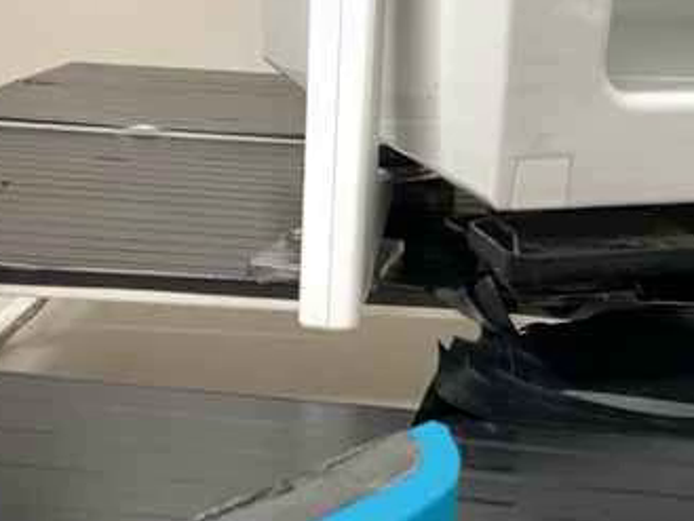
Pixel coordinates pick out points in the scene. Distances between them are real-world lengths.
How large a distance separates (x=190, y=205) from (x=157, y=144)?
5.13 inches

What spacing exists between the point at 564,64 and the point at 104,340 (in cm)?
19.2

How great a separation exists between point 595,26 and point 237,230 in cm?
19.7

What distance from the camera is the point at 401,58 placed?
0.975ft

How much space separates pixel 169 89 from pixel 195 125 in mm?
136

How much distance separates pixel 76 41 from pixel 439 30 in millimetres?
885

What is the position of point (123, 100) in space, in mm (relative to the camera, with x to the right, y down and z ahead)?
(-156, -112, 697)

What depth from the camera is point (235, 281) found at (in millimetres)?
346

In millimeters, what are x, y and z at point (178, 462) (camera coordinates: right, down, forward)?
(-39, 48, 226)

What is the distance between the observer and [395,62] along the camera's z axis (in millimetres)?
301

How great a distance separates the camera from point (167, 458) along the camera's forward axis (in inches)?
8.98

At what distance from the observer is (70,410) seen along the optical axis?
0.250 metres

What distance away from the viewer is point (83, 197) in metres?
0.455

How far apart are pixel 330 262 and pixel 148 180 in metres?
0.230

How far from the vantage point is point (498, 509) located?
20.8 centimetres

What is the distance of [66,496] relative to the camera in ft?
0.700

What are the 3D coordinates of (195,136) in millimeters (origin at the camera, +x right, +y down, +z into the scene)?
(-90, -74, 586)

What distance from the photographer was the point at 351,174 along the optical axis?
27.4cm
